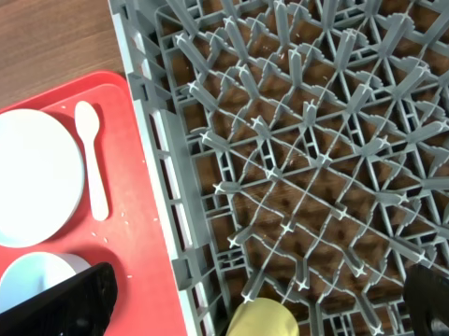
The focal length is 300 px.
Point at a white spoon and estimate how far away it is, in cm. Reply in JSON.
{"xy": [87, 118], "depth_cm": 40.1}
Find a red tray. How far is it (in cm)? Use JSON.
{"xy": [126, 245], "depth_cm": 39.1}
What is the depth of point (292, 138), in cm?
36.4
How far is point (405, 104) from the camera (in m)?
0.350
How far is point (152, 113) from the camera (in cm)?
33.3
